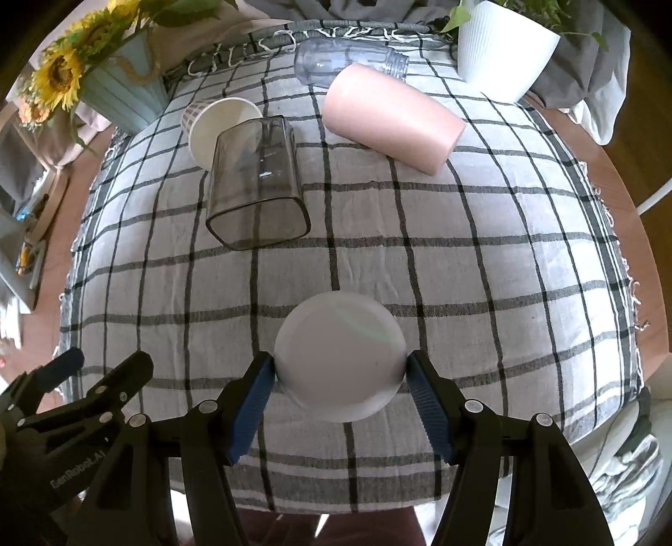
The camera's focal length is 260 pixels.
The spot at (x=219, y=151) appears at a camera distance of 6.2 inches.
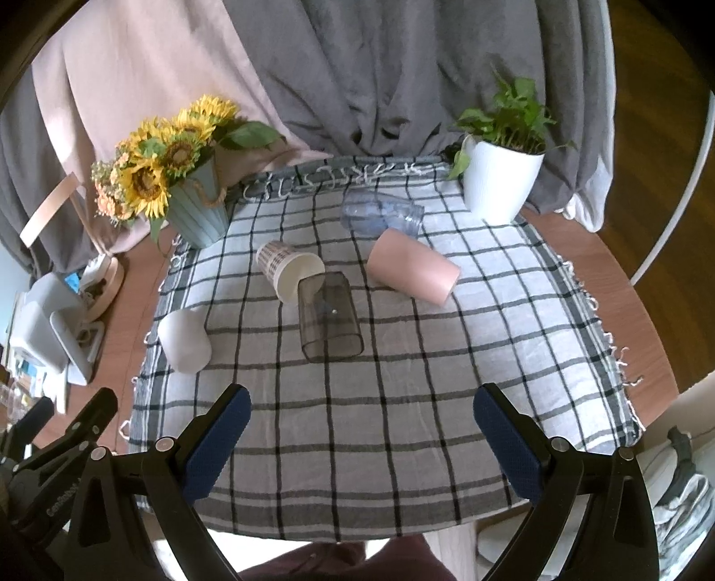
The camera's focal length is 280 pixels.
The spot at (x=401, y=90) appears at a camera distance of 14.3 inches.
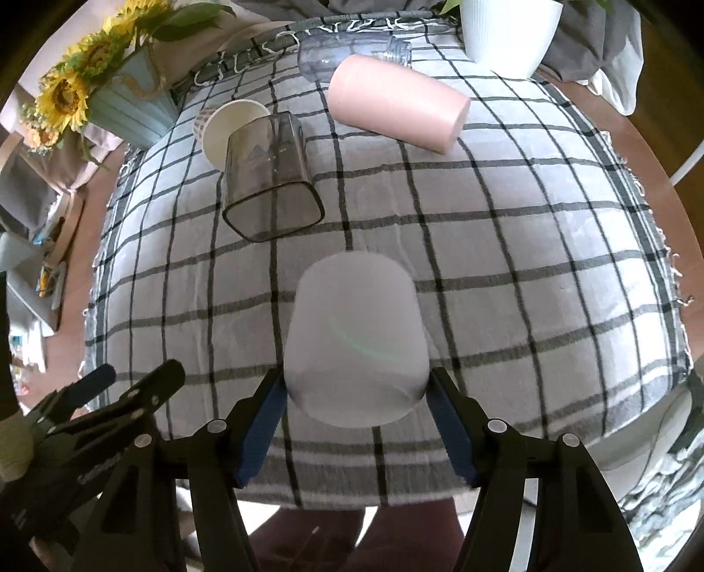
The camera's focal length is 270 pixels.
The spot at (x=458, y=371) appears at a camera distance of 6.4 inches.
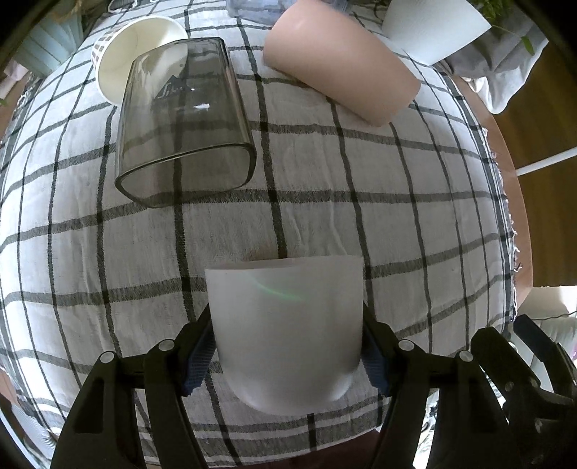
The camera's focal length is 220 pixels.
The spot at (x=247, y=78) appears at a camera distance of 5.5 inches.
